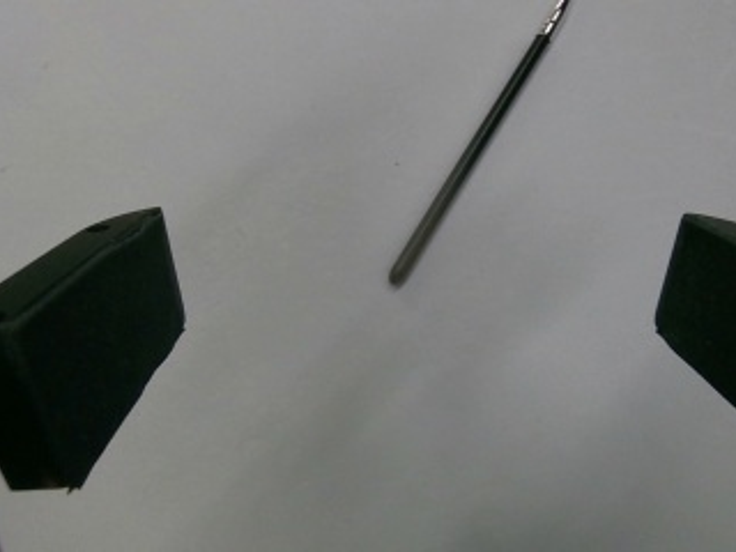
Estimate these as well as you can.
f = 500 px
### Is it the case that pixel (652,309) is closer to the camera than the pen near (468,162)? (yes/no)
Yes

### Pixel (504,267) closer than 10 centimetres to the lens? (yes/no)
No

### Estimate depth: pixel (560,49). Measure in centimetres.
19.2 centimetres

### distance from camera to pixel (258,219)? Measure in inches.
7.5 inches

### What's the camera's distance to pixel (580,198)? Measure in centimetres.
17.3 centimetres

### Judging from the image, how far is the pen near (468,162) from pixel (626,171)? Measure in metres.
0.056 metres

